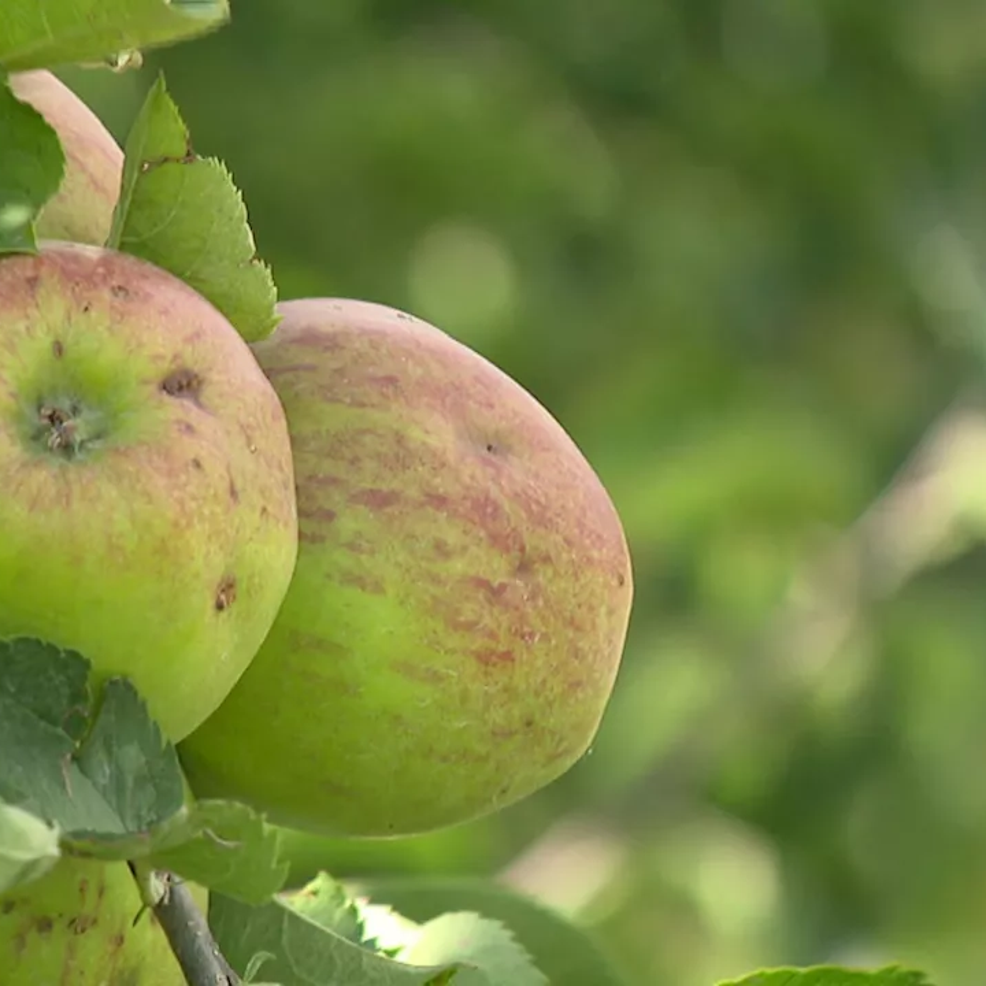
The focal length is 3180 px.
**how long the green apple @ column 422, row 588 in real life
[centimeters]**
7.7

